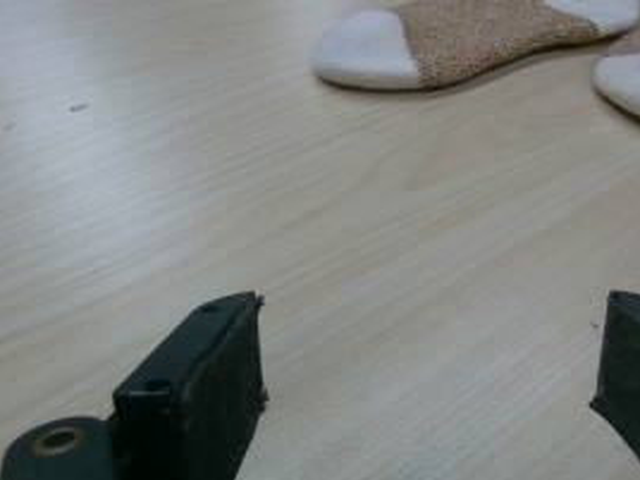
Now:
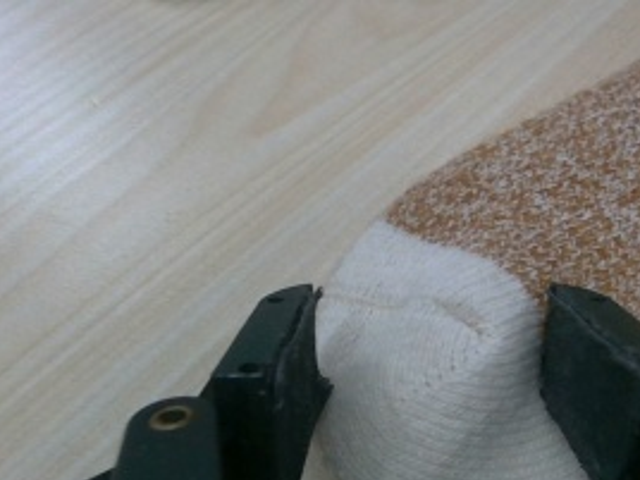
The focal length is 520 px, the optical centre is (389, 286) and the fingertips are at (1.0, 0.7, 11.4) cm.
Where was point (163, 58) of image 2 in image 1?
[343, 133]
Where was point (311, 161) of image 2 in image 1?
[446, 211]
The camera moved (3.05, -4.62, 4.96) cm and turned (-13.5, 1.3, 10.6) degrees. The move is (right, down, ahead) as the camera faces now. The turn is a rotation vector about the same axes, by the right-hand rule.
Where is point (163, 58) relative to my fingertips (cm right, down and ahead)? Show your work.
In image 1: (343, 133)
Lens distortion: small
With the camera's turn undone = (343, 133) rotated by (13.5, -1.3, -10.6) degrees = (283, 1)
Shift in x = 283 - 163 = 120 px
Pixels from centre = 283 - 389 = -106 px
Depth = (focal length * move right - pixels from centre * move ahead) / shift = (520 * 3.05 - (-106) * 4.96) / 120 = (1586 - (-525.76)) / 120 = 2111.76 / 120 = 17.6 cm
Right of the camera ~ -7.8 cm
Down from the camera ~ -7.9 cm
Offset = (right, down, depth) - fingertips = (-7.8, -7.9, 17.6) - (1.0, 0.7, 11.4) = (-8.8, -8.6, 6.2) cm
Is that point where the fingertips would close? no
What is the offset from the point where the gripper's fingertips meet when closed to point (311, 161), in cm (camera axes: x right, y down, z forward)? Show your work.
In image 1: (446, 211)
Lens distortion: small
With the camera's turn undone = (446, 211) rotated by (13.5, -1.3, -10.6) degrees = (410, 71)
Shift in x = 410 - 311 = 99 px
Pixels from centre = 410 - 389 = 21 px
Depth = (focal length * move right - pixels from centre * move ahead) / shift = (520 * 3.05 - 21 * 4.96) / 99 = (1586 - 104.16) / 99 = 1481.84 / 99 = 15.0 cm
Right of the camera = (x - centre x) * depth / focal length = (311 - 389) * 15.0 / 520 = -2.2 cm
Down from the camera = (y - centre y) * depth / focal length = (161 - 286) * 15.0 / 520 = -3.6 cm
Offset = (right, down, depth) - fingertips = (-2.2, -3.6, 15.0) - (1.0, 0.7, 11.4) = (-3.2, -4.3, 3.6) cm
Is that point where the fingertips would close? no
